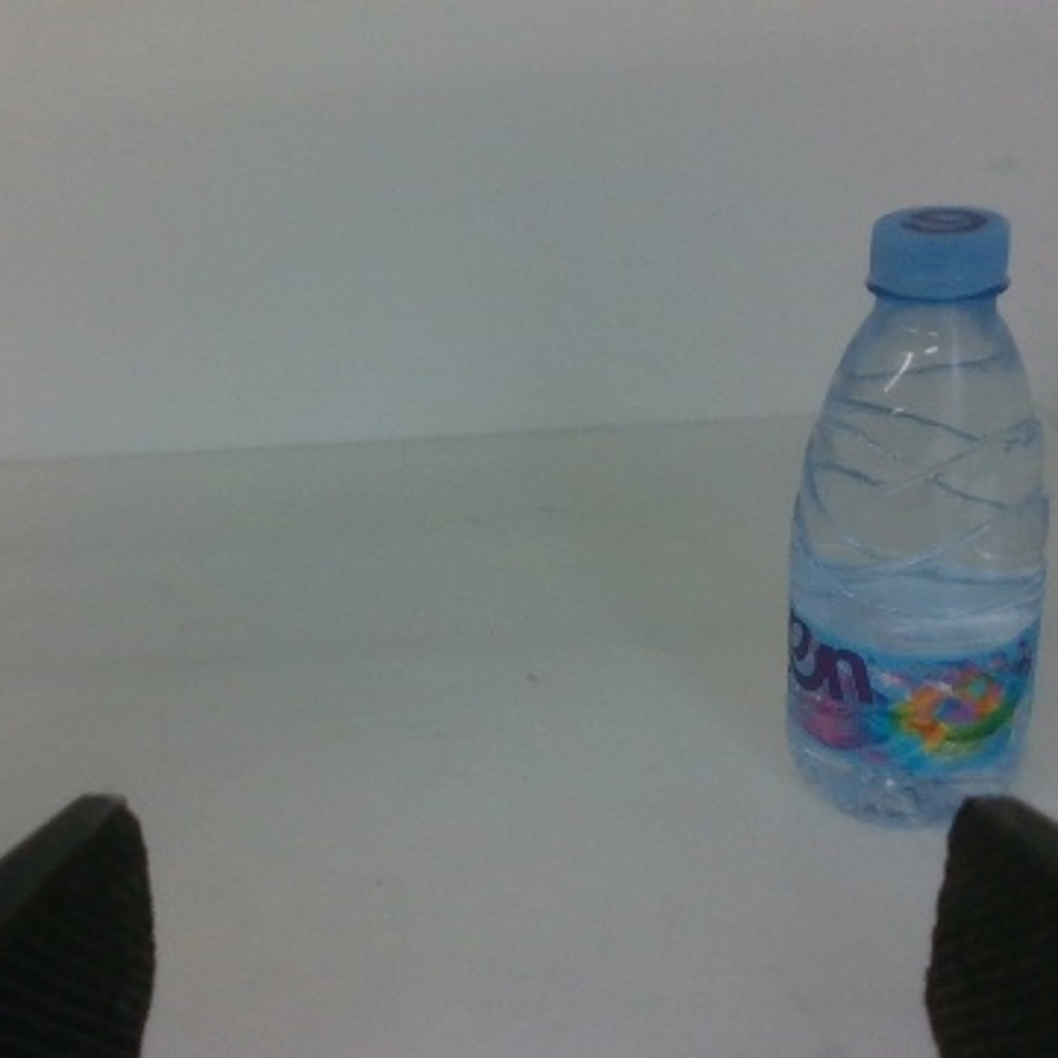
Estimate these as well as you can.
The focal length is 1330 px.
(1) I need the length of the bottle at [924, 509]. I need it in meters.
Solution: ~0.167 m
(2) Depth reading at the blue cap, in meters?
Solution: ~0.313 m
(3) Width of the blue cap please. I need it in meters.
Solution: ~0.031 m
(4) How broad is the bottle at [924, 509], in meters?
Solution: ~0.064 m
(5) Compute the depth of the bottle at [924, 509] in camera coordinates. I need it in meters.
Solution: ~0.336 m
